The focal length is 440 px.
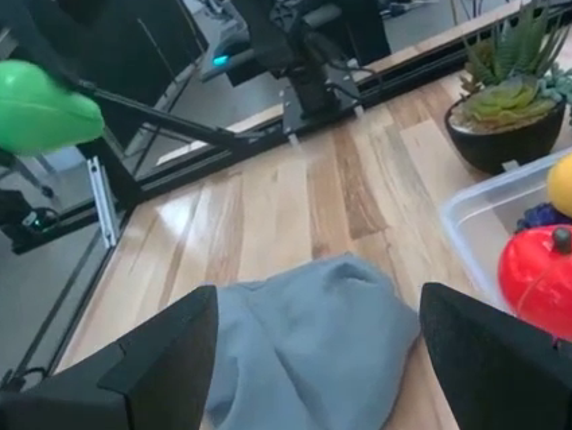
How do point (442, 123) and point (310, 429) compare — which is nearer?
point (310, 429)

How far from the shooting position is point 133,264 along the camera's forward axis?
603mm

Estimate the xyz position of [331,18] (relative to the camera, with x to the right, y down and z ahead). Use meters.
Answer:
(0.101, -0.434, 0.975)

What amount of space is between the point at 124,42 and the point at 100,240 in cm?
423.4

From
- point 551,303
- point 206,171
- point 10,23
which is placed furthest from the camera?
point 206,171

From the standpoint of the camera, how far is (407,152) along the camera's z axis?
20.76 inches

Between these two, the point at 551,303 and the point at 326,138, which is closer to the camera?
the point at 551,303

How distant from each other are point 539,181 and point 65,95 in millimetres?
310

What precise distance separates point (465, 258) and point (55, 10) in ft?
0.955

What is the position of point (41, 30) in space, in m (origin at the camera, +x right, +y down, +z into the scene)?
(-0.135, -0.101, 0.238)

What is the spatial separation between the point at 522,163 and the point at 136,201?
59.6 centimetres

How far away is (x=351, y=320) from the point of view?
1.001 feet

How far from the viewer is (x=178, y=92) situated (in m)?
4.684

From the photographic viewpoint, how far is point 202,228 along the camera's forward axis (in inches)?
23.49

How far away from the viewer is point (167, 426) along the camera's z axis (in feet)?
0.235

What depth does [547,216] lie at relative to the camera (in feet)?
0.958

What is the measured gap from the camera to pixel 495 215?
33.7 centimetres

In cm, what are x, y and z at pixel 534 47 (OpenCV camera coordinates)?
(21.8, -14.6, 38.7)

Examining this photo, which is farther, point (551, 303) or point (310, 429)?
point (310, 429)

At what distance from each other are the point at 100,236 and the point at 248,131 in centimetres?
30.4

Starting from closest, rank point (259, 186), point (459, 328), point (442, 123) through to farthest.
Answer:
point (459, 328) < point (442, 123) < point (259, 186)

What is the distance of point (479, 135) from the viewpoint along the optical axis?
39.0cm

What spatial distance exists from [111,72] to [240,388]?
437.2cm
